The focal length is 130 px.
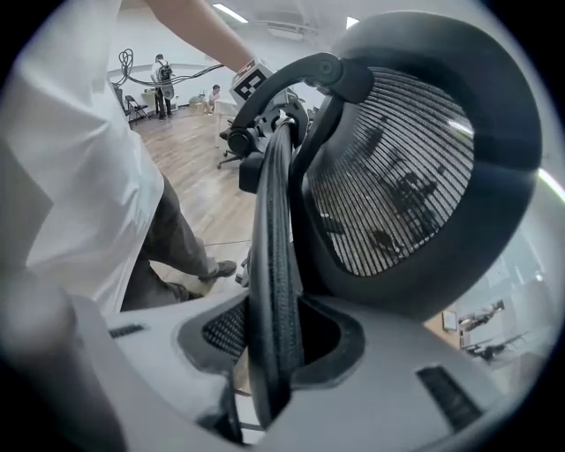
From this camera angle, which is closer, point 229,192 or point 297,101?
point 297,101

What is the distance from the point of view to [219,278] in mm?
909

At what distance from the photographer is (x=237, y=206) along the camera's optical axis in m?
1.32

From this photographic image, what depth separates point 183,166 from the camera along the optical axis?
1406mm

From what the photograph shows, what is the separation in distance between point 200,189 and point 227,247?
0.74 m

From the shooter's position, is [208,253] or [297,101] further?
[208,253]

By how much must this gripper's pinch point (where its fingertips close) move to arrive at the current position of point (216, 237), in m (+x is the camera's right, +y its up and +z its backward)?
(-0.516, -0.060, -0.970)

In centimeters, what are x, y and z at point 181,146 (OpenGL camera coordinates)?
(-150.4, 123.0, -162.4)

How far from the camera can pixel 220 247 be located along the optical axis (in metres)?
1.05

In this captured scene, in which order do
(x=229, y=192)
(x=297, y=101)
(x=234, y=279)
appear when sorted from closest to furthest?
(x=297, y=101), (x=234, y=279), (x=229, y=192)

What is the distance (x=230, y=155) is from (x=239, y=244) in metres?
1.39

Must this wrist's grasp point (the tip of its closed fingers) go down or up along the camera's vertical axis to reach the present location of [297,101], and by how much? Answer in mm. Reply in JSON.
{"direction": "up", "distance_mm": 282}

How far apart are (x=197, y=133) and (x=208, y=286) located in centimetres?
258.7

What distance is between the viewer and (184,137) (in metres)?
1.77

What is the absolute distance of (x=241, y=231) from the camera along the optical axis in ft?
3.89

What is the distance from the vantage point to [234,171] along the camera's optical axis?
1.60m

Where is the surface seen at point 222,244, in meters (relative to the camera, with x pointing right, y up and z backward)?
(-0.463, -0.164, -1.067)

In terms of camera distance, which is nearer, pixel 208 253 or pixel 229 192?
pixel 208 253

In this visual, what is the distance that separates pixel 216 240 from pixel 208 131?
2.32 meters

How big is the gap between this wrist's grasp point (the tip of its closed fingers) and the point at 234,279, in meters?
0.97

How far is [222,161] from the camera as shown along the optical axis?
1.66 metres

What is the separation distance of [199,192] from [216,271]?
2.923 feet

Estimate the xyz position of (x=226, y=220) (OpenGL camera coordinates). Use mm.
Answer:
(-481, 42, -1198)

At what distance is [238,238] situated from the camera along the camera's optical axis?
1139mm

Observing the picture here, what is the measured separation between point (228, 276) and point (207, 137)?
7.795 feet

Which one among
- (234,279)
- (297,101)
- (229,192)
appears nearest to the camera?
(297,101)
